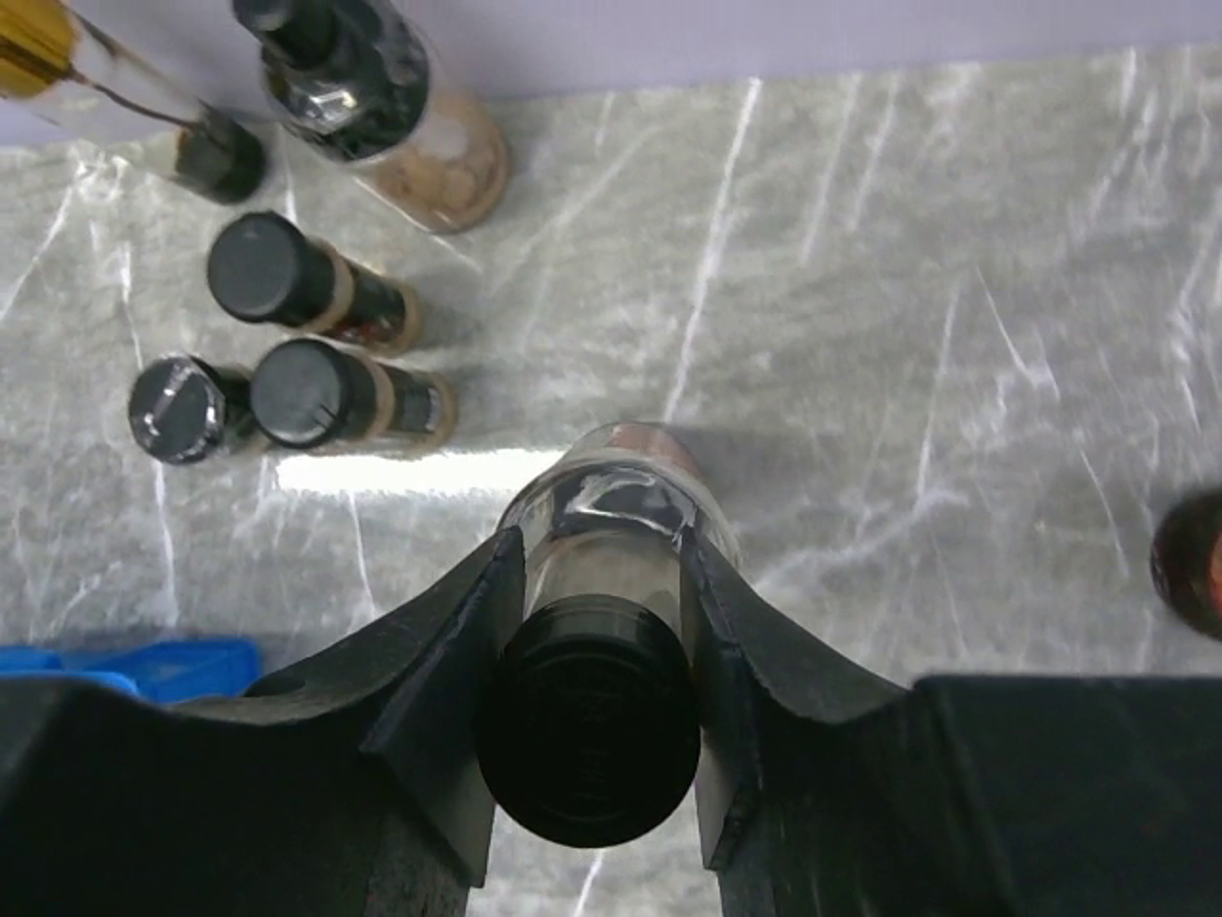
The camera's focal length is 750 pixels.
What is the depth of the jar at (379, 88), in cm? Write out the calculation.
Actual span: about 5.5 cm
Opposite edges: (319, 149), (425, 43)
Apparent span = sqrt((425 - 319)^2 + (149 - 43)^2) = 150 px
Distance from the camera = focal length * actual span / apparent span = 750 * 5.5 / 150 = 27.5 cm
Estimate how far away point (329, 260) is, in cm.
28.9
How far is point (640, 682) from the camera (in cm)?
10.3
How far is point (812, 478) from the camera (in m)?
0.343
